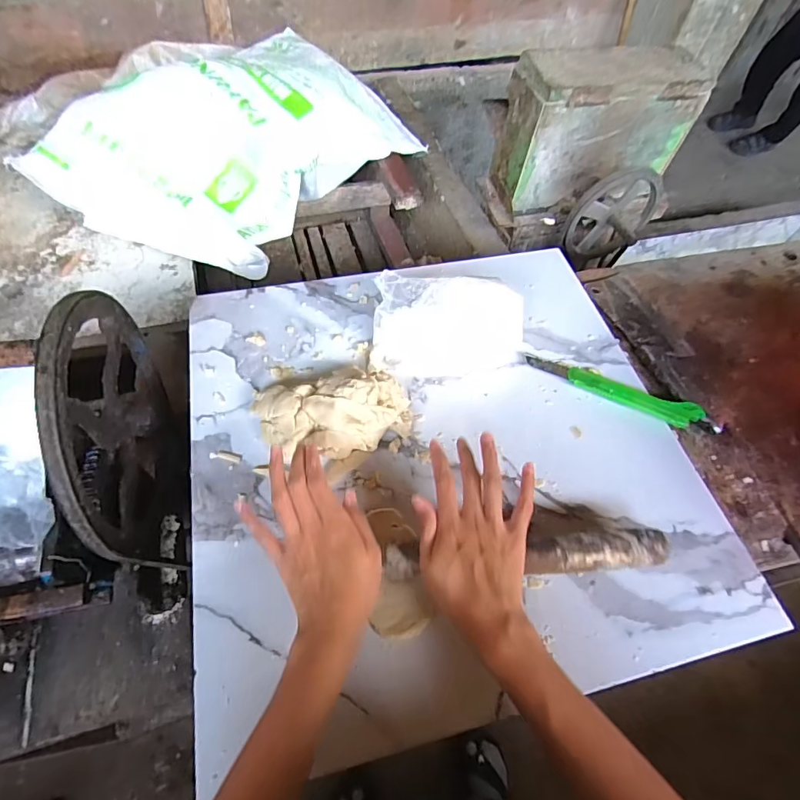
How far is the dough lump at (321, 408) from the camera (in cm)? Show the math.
Edges: (260, 430), (409, 400)
Actual span ≈ 15.1 cm
Span in the image = sqrt((409 - 260)^2 + (430 - 400)^2) = 152 px
Focal length ≈ 470 px
Depth = focal length * actual span / span in the image = 470 * 15.1 / 152 = 46.7 cm
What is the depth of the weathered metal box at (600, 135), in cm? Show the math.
Edges: (508, 83), (714, 83)
Actual span ≈ 40.5 cm
Span in the image = 714 - 508 = 206 px
Depth = focal length * actual span / span in the image = 470 * 40.5 / 206 = 92.4 cm
